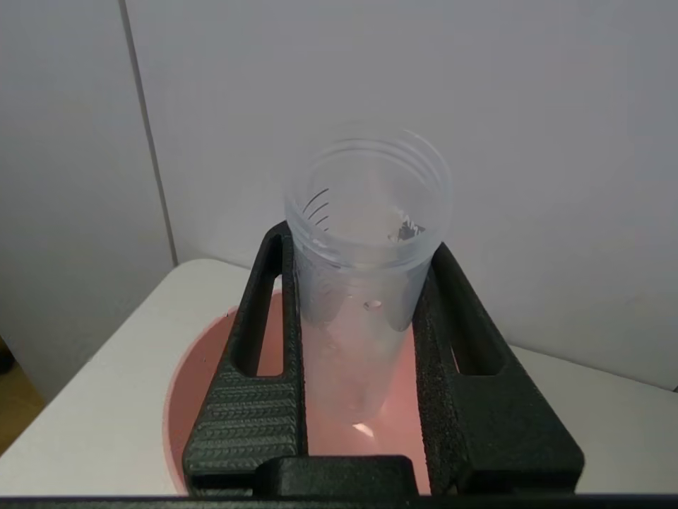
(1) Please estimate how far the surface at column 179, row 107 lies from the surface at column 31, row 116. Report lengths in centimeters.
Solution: Approx. 14.6cm.
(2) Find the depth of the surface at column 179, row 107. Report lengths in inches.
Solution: Approx. 12.0in.
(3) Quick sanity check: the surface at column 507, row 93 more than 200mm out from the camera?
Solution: Yes.
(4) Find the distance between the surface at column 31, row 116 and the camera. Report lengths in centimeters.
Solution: Approx. 34.9cm.
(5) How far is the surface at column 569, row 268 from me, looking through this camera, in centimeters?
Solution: Approx. 29.6cm.
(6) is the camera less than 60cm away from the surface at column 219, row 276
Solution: Yes.
